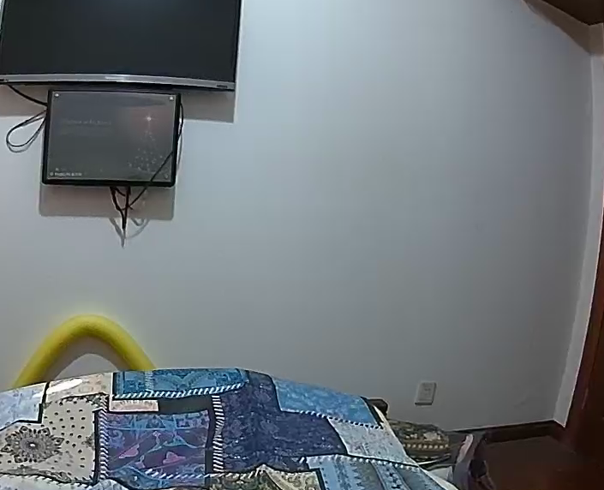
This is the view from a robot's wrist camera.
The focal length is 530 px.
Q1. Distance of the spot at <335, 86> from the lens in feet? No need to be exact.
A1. 6

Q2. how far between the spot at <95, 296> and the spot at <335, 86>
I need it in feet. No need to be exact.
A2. 3

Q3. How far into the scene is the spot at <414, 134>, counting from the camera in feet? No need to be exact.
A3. 6

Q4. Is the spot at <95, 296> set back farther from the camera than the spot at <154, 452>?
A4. yes

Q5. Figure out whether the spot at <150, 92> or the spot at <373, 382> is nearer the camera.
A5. spot at <150, 92>

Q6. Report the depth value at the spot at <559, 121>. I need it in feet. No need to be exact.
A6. 7

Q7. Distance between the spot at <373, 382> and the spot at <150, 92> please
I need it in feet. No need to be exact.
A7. 4

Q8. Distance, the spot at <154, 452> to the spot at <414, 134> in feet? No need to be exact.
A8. 5

